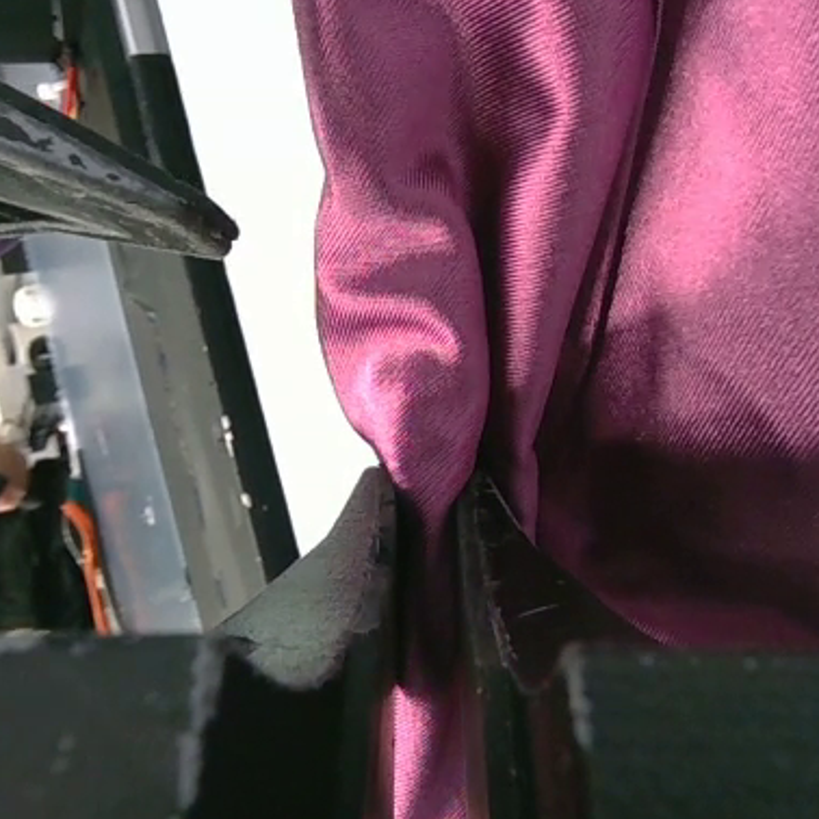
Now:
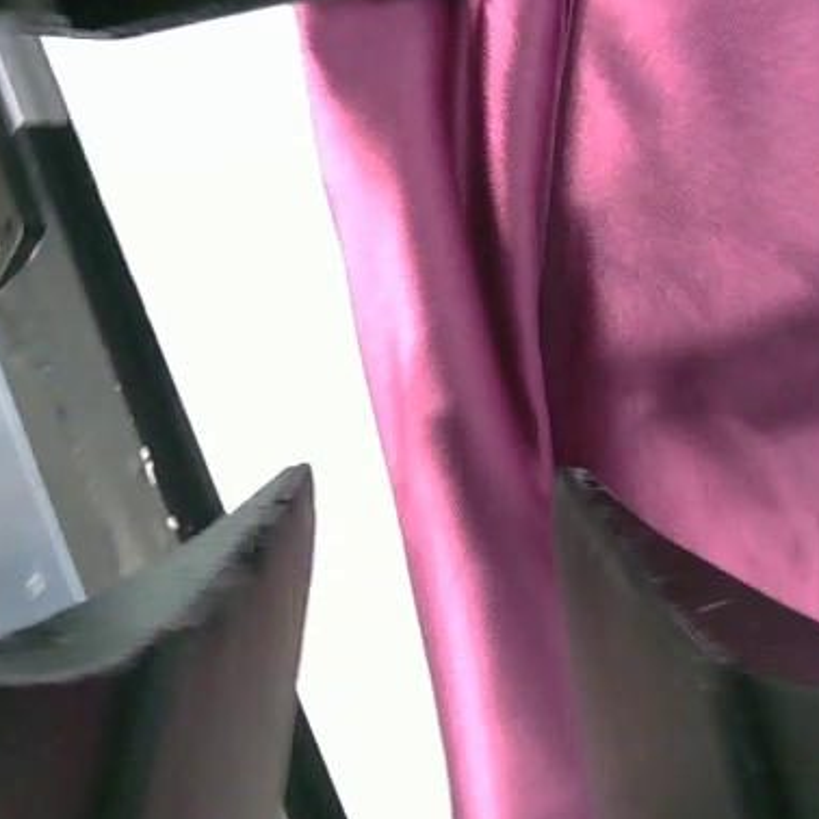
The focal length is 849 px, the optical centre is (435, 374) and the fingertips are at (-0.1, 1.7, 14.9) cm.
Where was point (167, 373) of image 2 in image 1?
[247, 341]
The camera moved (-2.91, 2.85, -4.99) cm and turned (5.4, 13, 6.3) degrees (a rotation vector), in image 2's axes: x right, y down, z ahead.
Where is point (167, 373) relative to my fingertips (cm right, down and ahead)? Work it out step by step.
Match in image 1: (247, 341)
Lens distortion: small
With the camera's turn undone = (247, 341) rotated by (-5.4, -13, -6.3) degrees = (32, 456)
Parallax in x = 32 − 167 = -135 px
Pixels from centre = 32 − 435 = -403 px
Depth = (focal length × move right − pixels from centre × move ahead) / parallax = (849 × (-2.91) − (-403) × (-4.99)) / (-135) = (-2470.59 − 2010.97) / (-135) = -4481.56 / (-135) = 33.2 cm
Right of the camera = (x − centre x) × depth / focal length = (167 − 435) × 33.2 / 849 = -10.5 cm
Down from the camera = (y − centre y) × depth / focal length = (373 − 374) × 33.2 / 849 = 0.0 cm
Offset = (right, down, depth) − fingertips = (-10.5, 0.0, 33.2) − (-0.1, 1.7, 14.9) = (-10.4, -1.7, 18.3) cm
Between the fingers? no
